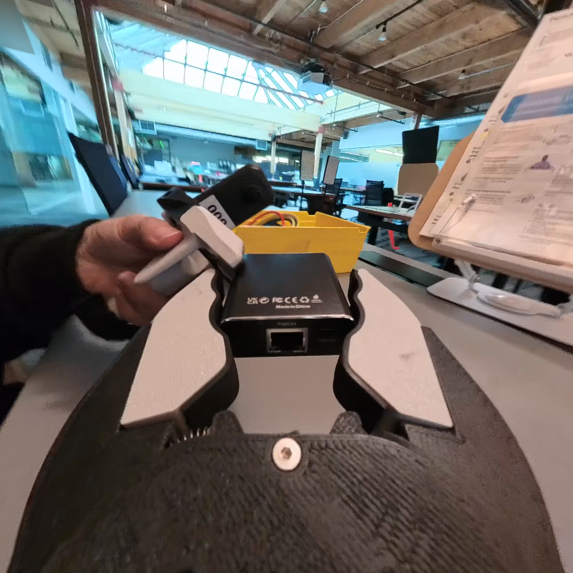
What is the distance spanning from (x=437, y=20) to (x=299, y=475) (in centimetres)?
619.5

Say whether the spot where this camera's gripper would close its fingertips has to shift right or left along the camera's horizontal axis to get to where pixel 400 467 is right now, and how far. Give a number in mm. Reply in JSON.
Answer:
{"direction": "right", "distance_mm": 23}

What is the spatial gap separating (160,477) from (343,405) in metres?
0.053

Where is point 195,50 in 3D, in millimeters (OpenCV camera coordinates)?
(-1855, -4793, 4891)

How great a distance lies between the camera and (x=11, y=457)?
0.501 feet

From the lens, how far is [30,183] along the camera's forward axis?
4135 millimetres

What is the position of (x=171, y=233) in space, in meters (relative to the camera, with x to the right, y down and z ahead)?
(-0.073, -0.034, 0.153)

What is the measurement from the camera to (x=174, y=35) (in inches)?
153.22

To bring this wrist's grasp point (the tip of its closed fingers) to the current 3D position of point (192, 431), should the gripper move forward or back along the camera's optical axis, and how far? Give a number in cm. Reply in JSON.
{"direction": "back", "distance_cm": 7.9}

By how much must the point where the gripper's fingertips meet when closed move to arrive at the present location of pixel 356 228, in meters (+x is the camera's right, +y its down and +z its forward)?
(0.139, -0.106, 0.332)

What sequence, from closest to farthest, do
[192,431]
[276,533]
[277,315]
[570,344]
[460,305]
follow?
[276,533] < [192,431] < [277,315] < [570,344] < [460,305]

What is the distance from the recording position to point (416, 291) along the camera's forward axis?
0.474m

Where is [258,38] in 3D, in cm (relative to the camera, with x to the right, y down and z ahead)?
(-50.1, -444.6, 431.2)

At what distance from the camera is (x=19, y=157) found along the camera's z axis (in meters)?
3.916

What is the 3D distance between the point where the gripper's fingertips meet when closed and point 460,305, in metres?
0.424

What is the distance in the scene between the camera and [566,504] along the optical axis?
156 mm

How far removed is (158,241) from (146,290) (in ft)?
0.139

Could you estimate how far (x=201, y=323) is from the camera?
89 mm

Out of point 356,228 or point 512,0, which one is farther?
point 512,0

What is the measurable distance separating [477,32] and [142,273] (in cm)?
656.8

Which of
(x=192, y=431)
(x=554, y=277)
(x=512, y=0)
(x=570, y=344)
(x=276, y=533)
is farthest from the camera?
(x=512, y=0)

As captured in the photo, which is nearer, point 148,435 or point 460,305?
point 148,435

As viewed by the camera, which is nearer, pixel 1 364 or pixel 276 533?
pixel 276 533

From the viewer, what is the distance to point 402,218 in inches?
73.47

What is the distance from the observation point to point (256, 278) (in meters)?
0.113

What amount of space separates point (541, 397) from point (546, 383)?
0.034 meters

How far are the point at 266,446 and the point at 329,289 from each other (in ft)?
0.223
